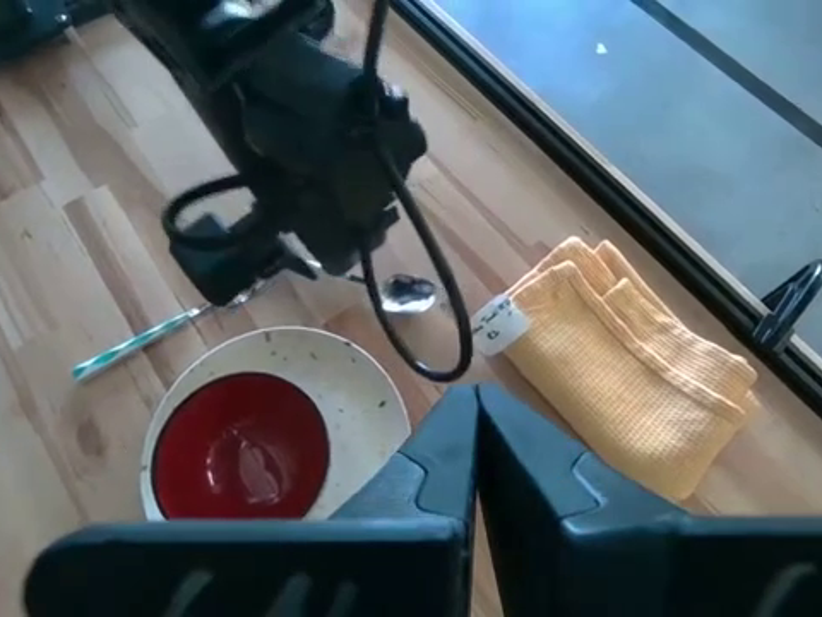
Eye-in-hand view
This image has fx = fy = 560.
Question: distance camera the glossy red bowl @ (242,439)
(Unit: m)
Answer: 0.402 m

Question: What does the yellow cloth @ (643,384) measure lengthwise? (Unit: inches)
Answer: 7.5 in

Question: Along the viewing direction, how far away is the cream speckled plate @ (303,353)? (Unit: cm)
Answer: 46.3 cm

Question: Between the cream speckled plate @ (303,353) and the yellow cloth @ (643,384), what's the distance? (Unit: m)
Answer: 0.271 m

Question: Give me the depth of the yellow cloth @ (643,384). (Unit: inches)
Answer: 16.8 in

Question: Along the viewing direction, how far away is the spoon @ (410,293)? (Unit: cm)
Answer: 48.2 cm

